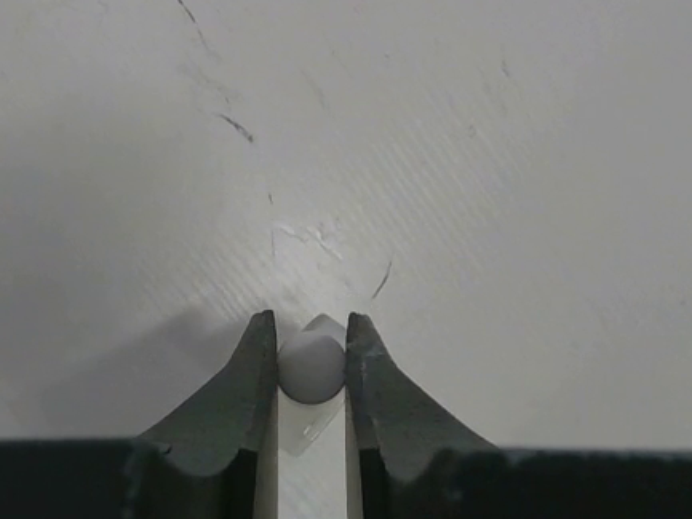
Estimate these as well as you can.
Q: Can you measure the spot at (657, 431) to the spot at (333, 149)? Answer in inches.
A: 6.4
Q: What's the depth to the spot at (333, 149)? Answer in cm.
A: 20.4
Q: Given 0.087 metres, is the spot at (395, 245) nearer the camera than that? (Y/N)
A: N
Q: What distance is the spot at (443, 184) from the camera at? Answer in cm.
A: 21.7
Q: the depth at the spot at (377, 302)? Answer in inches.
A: 8.0
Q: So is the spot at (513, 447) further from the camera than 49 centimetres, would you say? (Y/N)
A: N
